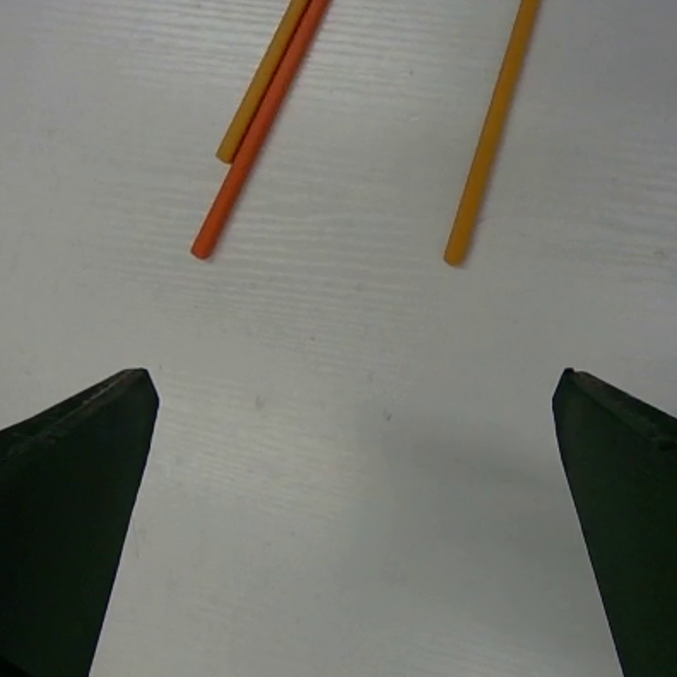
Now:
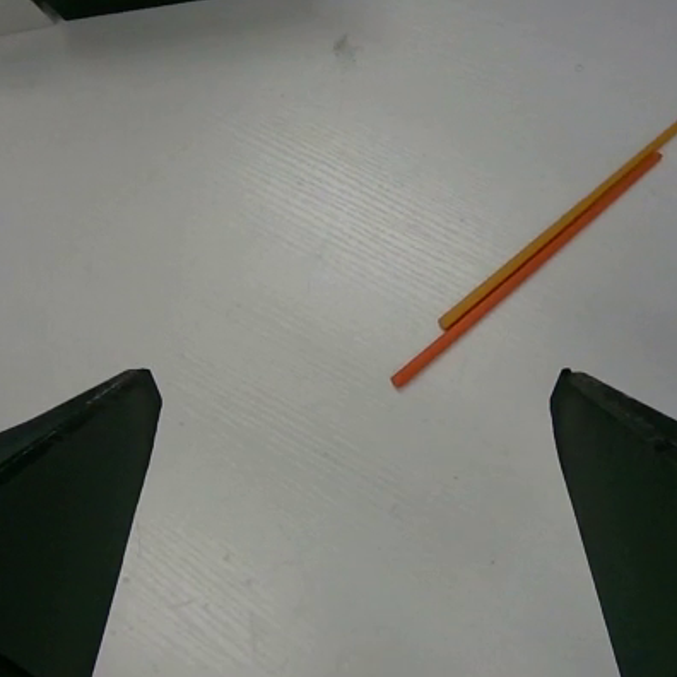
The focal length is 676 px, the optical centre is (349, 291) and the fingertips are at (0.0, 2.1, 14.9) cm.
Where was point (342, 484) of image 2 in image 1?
[193, 394]
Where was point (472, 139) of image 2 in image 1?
out of view
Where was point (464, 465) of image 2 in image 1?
[316, 320]
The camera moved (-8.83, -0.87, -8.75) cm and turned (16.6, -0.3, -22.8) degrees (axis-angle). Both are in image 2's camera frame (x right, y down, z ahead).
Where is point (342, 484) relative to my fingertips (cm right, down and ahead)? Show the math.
Match in image 1: (193, 394)
Lens distortion: small
Without the rotation = (193, 394) rotated by (-16.6, 0.3, 22.8) degrees = (115, 527)
Disparity in x = 115 - 342 = -227 px
Pixels from centre = 115 - 349 = -234 px
Depth = (focal length * move right - pixels from centre * move ahead) / disparity = (676 * (-8.83) - (-234) * (-8.75)) / (-227) = (-5969.08 - 2047.5) / (-227) = -8016.58 / (-227) = 35.3 cm
Right of the camera = (x - centre x) * depth / focal length = (342 - 349) * 35.3 / 676 = -0.4 cm
Down from the camera = (y - centre y) * depth / focal length = (484 - 291) * 35.3 / 676 = 10.1 cm
From the fingertips = (right, down, depth) - fingertips = (-0.4, 10.1, 35.3) - (0.0, 2.1, 14.9) = (-0.4, 8.0, 20.4) cm
Between the fingers? no
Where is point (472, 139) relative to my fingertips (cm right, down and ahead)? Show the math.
Match in image 1: out of view, so can't triangulate
Depth: about 38.1 cm
Right of the camera = (x - centre x) * depth / focal length = (472 - 349) * 38.1 / 676 = 6.9 cm
Down from the camera = (y - centre y) * depth / focal length = (139 - 291) * 38.1 / 676 = -8.6 cm
From the fingertips = (right, down, depth) - fingertips = (6.9, -8.6, 38.1) - (0.0, 2.1, 14.9) = (6.9, -10.7, 23.2) cm
Between the fingers? no
